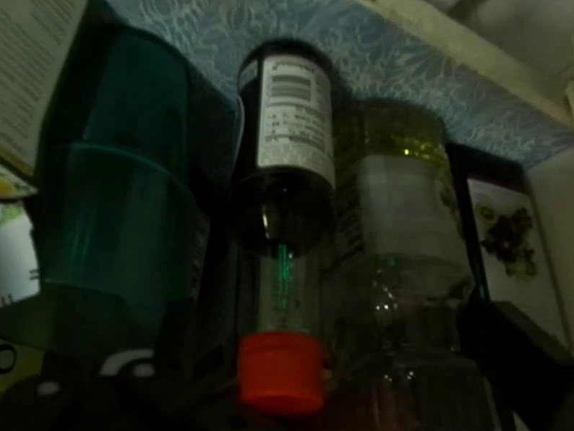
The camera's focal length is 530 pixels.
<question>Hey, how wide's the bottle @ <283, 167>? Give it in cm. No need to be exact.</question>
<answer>4 centimetres</answer>
